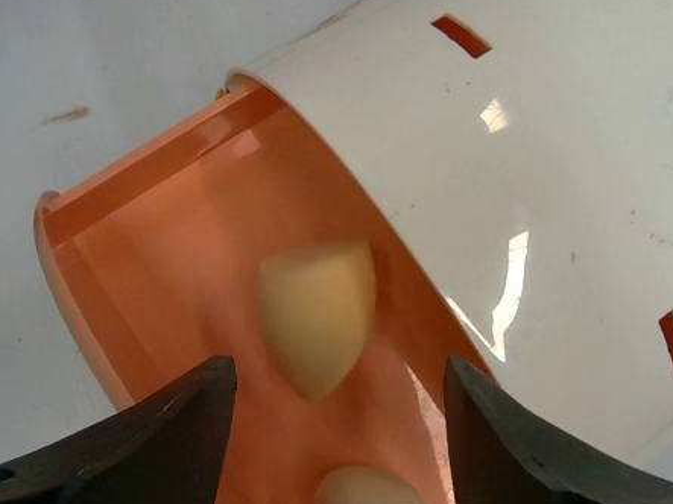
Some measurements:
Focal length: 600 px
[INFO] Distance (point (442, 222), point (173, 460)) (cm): 9
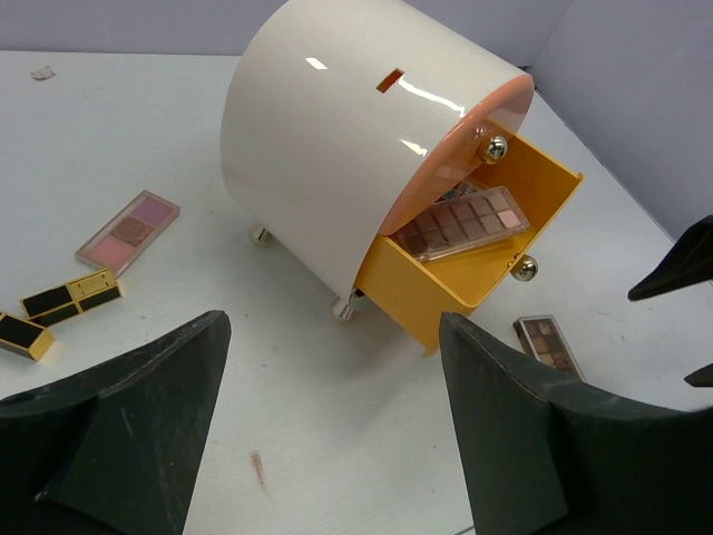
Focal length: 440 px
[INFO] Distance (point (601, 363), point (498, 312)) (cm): 13
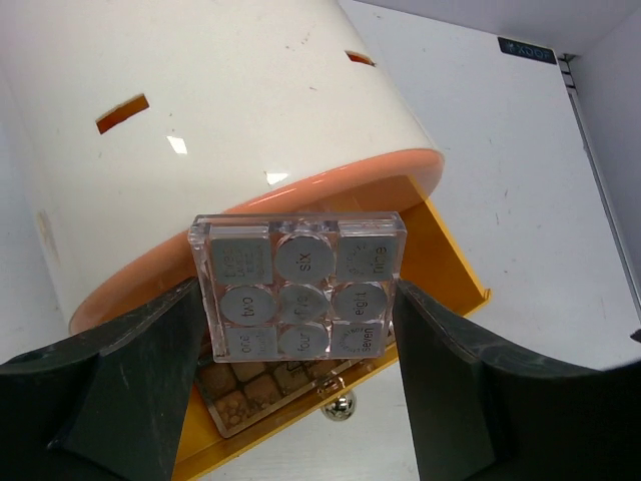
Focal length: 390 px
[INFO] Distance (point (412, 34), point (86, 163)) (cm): 55
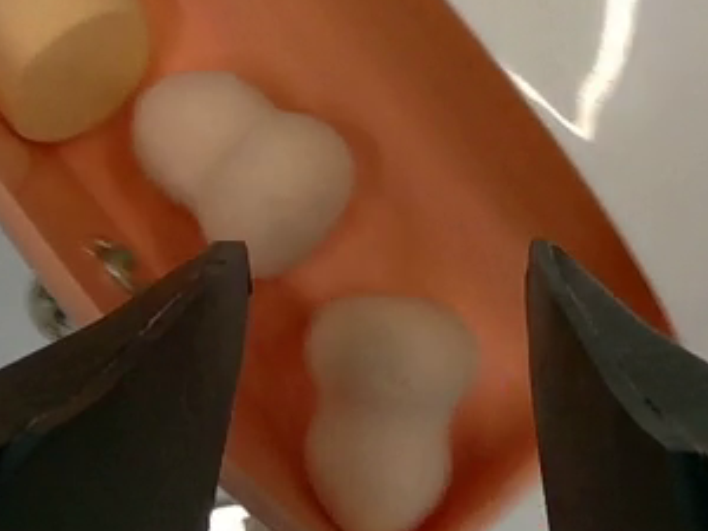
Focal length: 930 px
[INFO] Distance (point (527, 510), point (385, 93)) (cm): 24
